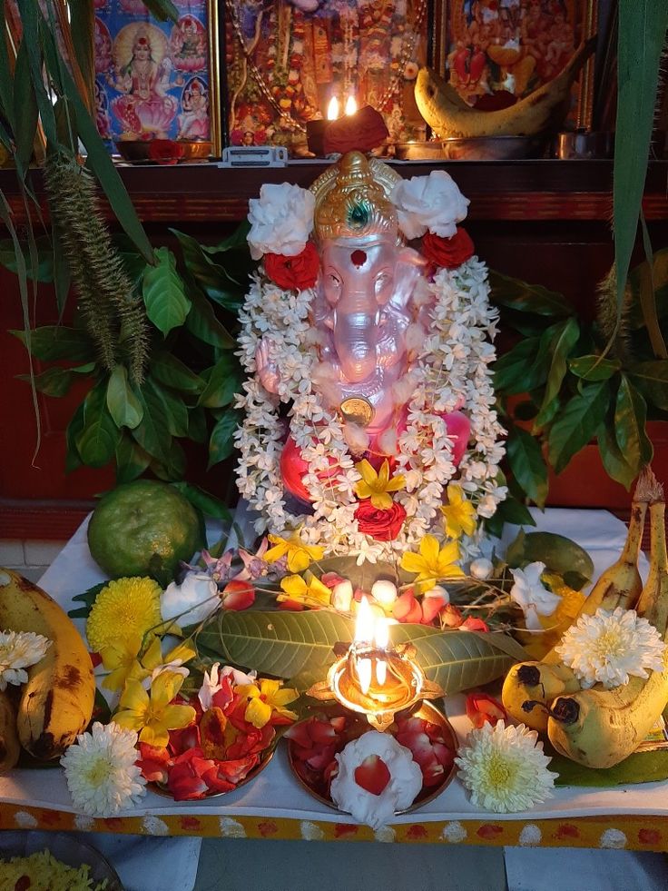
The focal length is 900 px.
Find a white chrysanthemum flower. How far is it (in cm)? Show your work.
Location: (505, 768)
Endpoints: (465, 742), (549, 796)
Size in the image = sqrt((549 - 465)^2 + (796 - 742)^2) = 100 px
Actual size ≈ 6.0 cm
Depth = focal length * actual size / size in the image = 900 * 6.0 / 100 = 54.0 cm
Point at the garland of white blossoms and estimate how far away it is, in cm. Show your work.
Location: (325, 430)
Endpoints: (262, 188), (428, 531)
Size in the image = sqrt((428 - 262)^2 + (531 - 188)^2) = 381 px
Actual size ≈ 29.6 cm
Depth = focal length * actual size / size in the image = 900 * 29.6 / 381 = 69.9 cm
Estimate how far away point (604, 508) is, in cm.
87.7
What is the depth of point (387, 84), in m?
0.836
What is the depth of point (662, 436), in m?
0.822
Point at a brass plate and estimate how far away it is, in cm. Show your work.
Location: (424, 795)
Endpoints: (293, 771), (456, 746)
Size in the image = sqrt((456 - 293)^2 + (771 - 746)^2) = 165 px
Actual size ≈ 10.4 cm
Depth = focal length * actual size / size in the image = 900 * 10.4 / 165 = 56.7 cm
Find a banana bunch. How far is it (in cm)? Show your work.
Location: (604, 594)
Endpoints: (520, 719), (654, 480)
Size in the image = sqrt((654 - 520)^2 + (719 - 480)^2) = 274 px
Actual size ≈ 17.4 cm
Depth = focal length * actual size / size in the image = 900 * 17.4 / 274 = 57.2 cm
